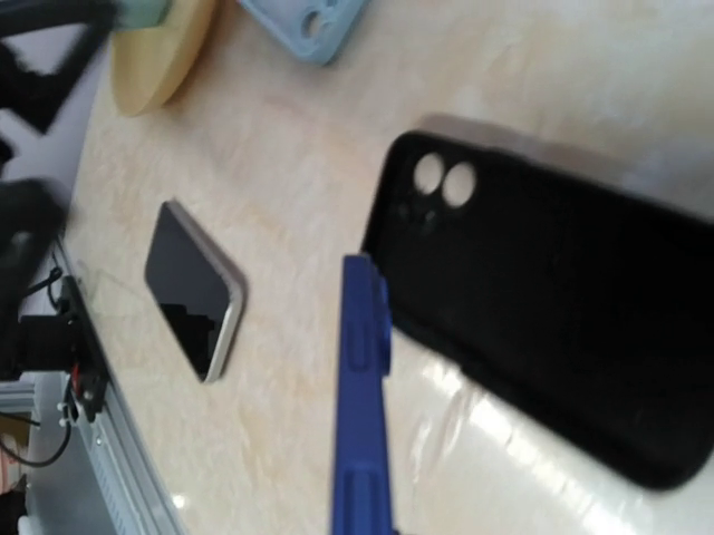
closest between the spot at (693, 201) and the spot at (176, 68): spot at (693, 201)
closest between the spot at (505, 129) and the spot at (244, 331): spot at (505, 129)
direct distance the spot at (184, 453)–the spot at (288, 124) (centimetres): 24
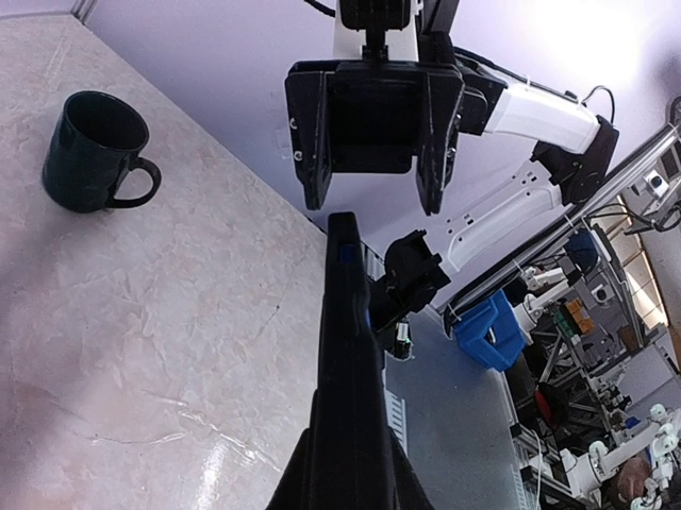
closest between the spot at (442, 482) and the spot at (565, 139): spot at (565, 139)
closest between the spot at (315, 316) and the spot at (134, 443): spot at (134, 443)
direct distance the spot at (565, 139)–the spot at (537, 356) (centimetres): 392
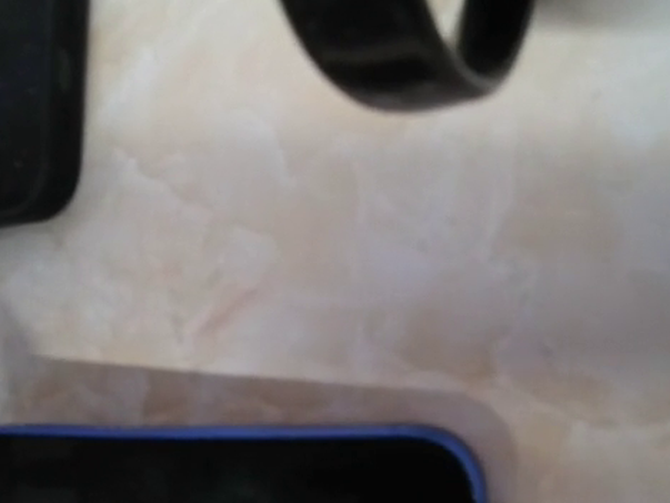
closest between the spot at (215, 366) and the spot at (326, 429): spot at (326, 429)
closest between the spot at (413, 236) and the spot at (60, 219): spot at (413, 236)
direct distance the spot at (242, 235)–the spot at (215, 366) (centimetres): 3
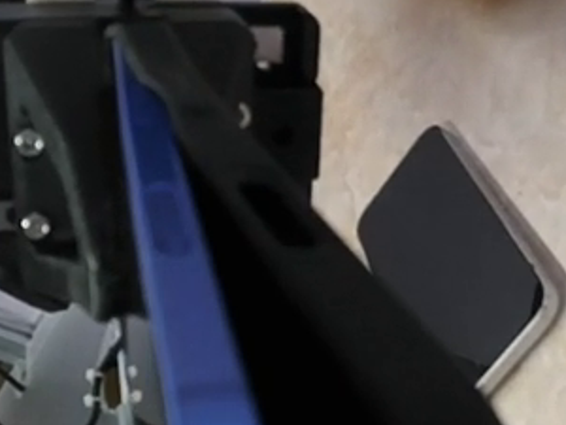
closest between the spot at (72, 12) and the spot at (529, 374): spot at (72, 12)
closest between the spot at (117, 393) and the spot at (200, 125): spot at (200, 125)
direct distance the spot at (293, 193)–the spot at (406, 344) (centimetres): 3
